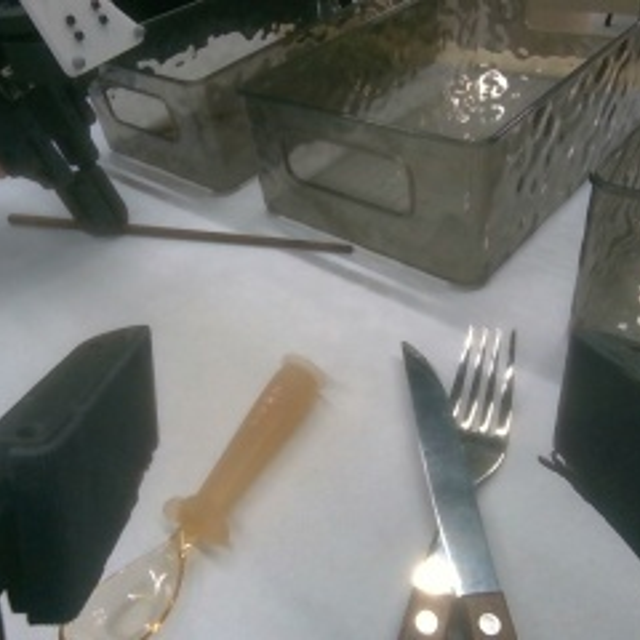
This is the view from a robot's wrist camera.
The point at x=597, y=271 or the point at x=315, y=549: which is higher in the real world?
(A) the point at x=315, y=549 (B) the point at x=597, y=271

(B) the point at x=597, y=271

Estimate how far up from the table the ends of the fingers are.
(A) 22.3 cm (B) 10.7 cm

(B) 10.7 cm

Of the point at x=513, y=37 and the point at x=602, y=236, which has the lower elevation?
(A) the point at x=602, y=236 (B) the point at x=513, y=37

(B) the point at x=513, y=37

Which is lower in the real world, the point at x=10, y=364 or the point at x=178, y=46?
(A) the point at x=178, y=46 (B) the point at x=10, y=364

(B) the point at x=10, y=364

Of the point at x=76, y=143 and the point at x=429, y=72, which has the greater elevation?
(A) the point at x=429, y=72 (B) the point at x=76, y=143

(B) the point at x=76, y=143

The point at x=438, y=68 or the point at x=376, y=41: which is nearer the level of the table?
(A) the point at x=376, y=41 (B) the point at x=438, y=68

(B) the point at x=438, y=68

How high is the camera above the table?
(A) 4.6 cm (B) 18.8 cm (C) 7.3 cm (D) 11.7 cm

(B) 18.8 cm

